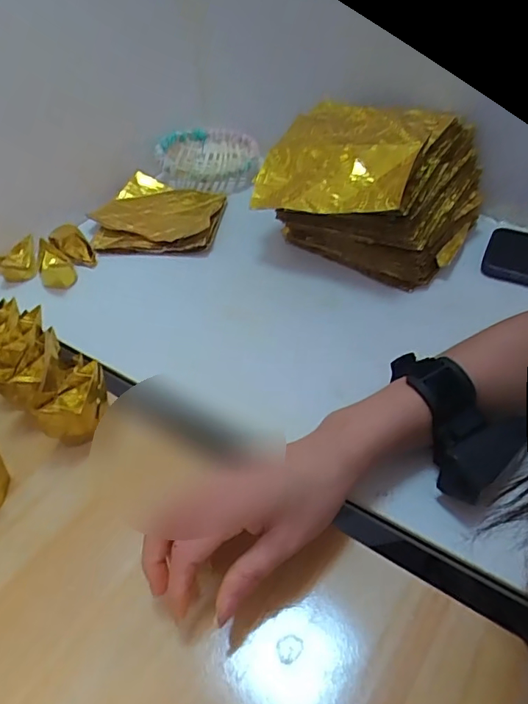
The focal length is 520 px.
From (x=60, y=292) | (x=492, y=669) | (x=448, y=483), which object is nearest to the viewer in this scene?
(x=492, y=669)

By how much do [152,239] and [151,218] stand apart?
47mm

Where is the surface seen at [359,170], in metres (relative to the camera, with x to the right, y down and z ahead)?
(0.084, -0.160, 0.463)

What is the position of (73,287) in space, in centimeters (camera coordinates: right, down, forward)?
(-19.4, -6.6, 53.4)

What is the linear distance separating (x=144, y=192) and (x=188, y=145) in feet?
0.372

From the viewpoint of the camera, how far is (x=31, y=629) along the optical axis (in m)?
0.317

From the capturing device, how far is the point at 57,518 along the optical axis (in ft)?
1.204

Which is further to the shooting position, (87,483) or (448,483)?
(87,483)

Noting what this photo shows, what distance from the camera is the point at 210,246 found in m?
0.554

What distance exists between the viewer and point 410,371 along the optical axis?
35.5cm

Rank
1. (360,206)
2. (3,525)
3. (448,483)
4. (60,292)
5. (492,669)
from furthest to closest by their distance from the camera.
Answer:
1. (60,292)
2. (360,206)
3. (3,525)
4. (448,483)
5. (492,669)

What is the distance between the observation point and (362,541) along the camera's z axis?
1.122 ft

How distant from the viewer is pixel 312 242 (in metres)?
0.539

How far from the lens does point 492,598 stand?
318 mm

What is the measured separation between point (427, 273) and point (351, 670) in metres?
0.330

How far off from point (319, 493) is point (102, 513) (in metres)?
0.161

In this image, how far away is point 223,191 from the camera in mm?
643

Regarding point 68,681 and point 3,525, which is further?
point 3,525

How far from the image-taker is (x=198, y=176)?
621 mm

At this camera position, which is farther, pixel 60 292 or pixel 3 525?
pixel 60 292

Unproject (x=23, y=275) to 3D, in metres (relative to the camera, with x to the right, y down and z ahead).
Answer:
(-0.247, -0.079, 0.538)

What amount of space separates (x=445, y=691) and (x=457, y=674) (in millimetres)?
12

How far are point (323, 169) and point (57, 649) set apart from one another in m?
0.417
